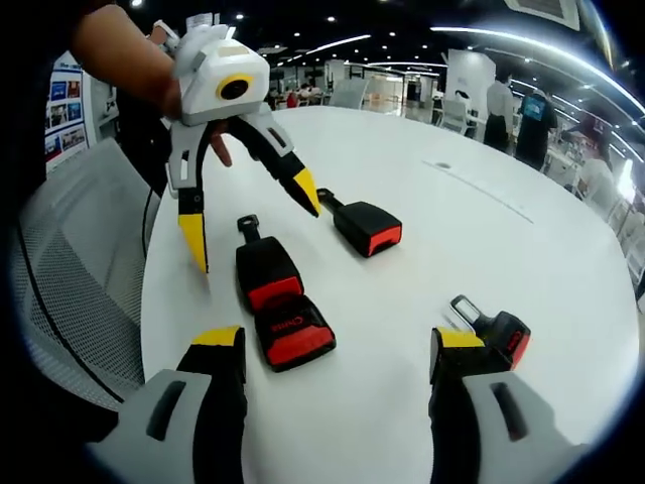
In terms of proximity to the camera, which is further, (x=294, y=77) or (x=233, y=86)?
(x=294, y=77)

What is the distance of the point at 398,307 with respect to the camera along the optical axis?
0.178m

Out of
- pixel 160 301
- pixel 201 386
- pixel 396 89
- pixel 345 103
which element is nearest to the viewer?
pixel 201 386

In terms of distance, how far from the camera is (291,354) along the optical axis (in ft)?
0.413

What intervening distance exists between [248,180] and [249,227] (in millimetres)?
183

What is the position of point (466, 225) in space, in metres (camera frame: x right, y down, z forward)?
(0.202, -0.018, 0.270)

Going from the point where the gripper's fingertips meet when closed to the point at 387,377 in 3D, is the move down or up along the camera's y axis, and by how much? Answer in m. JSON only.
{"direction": "down", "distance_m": 0.042}

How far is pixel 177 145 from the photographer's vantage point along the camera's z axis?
0.435 ft

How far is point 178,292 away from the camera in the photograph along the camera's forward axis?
189mm

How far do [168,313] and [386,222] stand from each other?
257 mm

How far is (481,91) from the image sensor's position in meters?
2.814

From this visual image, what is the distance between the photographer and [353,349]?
150 mm

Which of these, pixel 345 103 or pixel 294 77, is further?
pixel 294 77

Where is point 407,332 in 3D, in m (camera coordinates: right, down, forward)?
(0.065, 0.079, 0.158)

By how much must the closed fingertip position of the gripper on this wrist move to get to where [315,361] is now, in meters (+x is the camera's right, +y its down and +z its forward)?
(-0.014, 0.032, 0.017)

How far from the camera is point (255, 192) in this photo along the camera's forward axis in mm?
365

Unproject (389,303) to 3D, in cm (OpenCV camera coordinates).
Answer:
(5.4, 5.9, 18.2)

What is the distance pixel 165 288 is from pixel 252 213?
0.169m

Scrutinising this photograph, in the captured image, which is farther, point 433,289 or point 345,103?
point 345,103

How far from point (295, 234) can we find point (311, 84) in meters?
7.114

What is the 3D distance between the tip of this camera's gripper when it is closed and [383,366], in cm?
5.2

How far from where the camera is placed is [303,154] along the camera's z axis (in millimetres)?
520

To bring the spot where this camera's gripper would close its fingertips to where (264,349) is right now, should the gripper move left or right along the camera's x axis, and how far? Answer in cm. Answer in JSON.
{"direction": "left", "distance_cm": 4.9}

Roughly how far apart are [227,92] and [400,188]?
318mm

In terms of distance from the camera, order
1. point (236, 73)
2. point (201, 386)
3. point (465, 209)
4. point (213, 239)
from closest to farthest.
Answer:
1. point (201, 386)
2. point (236, 73)
3. point (213, 239)
4. point (465, 209)

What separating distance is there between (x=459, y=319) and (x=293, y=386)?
15.3 centimetres

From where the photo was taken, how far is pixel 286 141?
0.180 metres
